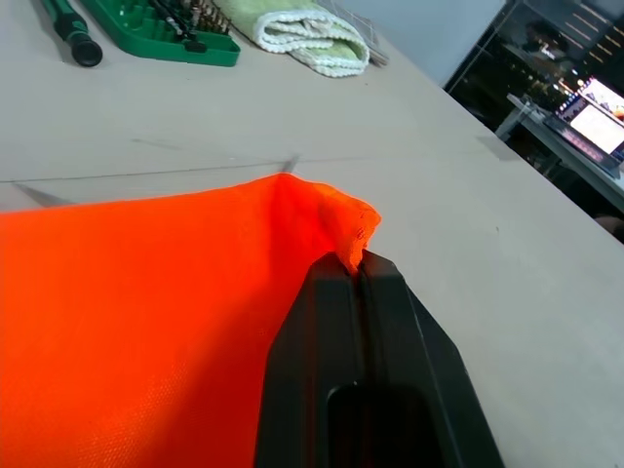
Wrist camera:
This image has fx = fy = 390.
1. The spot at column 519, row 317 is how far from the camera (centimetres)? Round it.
27 cm
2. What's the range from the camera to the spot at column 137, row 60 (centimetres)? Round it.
28 cm
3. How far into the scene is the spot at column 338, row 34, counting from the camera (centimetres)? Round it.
45 cm
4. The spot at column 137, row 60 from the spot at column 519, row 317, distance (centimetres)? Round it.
33 cm
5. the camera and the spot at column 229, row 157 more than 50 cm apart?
no
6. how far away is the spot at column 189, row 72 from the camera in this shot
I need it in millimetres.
300 mm
